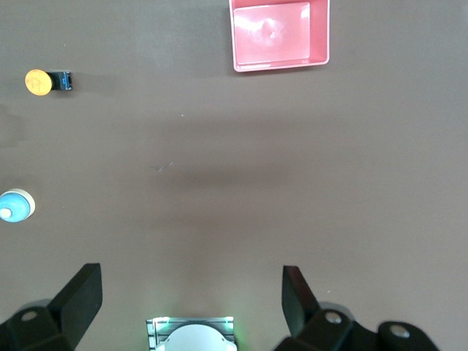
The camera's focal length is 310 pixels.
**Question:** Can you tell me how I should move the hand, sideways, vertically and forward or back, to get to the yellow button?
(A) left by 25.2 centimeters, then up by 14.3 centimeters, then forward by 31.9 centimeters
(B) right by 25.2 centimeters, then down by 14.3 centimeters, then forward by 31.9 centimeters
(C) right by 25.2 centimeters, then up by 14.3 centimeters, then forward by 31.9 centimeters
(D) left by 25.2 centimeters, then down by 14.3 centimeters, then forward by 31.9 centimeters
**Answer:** (A)

